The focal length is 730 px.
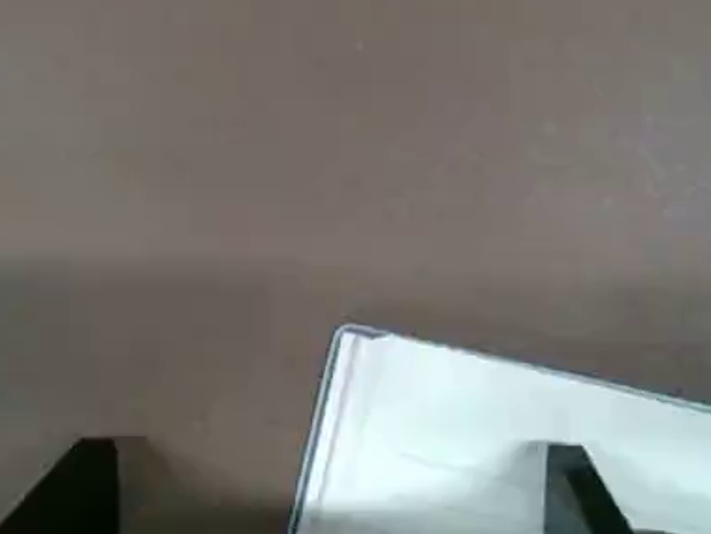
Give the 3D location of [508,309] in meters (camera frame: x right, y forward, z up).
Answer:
(0.032, 0.151, -0.009)

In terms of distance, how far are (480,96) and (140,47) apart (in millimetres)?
72

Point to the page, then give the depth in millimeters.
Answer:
(446,467), 144 millimeters

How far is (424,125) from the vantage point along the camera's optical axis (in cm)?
15.0

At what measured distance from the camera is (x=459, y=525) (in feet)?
0.475

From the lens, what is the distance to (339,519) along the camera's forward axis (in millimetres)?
147

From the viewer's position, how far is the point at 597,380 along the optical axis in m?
0.141

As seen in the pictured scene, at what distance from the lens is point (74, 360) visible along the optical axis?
0.153m

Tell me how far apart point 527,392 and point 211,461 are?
65 mm

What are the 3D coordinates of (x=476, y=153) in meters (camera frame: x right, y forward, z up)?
(0.025, 0.150, 0.024)

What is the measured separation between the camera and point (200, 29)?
0.151m

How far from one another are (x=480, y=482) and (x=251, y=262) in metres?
0.063

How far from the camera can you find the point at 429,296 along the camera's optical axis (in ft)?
0.495

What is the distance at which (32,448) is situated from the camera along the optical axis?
0.153m

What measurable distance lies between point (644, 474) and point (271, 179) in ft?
0.306
